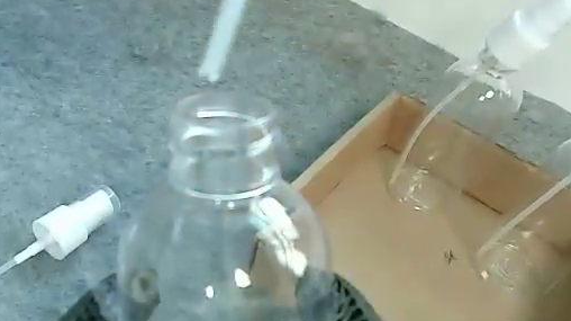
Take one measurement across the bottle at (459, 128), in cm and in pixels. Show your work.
Physical size ≈ 13.1 cm
Endpoints: (410, 205), (539, 5)
Size in pixels = sqrt((539 - 410)^2 + (205 - 5)^2) = 238 px
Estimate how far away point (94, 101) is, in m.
0.338
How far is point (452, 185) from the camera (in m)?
0.324
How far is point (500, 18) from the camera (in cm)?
40.5
